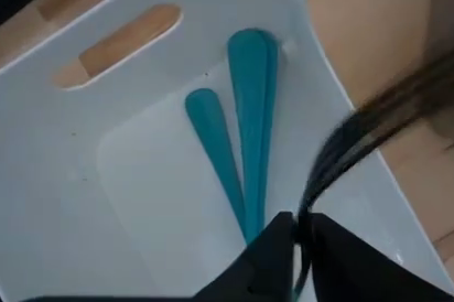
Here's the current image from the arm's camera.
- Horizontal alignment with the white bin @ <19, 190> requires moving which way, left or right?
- left
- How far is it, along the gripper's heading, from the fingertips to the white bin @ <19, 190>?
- 34 mm
